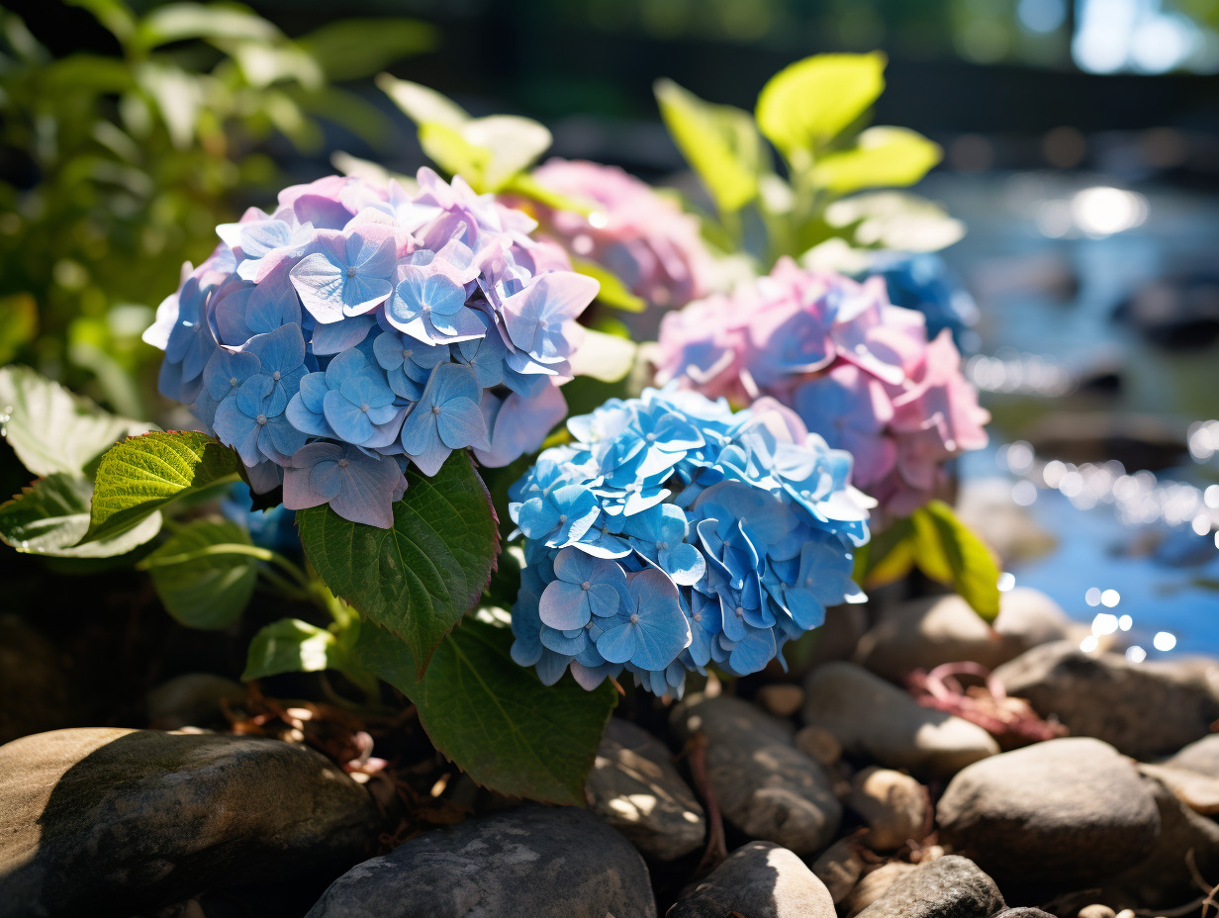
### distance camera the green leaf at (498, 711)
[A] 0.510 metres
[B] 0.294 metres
A

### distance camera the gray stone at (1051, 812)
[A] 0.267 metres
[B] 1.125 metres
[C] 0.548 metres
C

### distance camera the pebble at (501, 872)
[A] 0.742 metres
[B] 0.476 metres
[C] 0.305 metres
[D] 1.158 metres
B

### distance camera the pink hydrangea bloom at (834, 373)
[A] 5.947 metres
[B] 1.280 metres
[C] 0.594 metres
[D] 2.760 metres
C

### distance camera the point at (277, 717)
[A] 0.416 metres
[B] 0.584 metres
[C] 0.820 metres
B

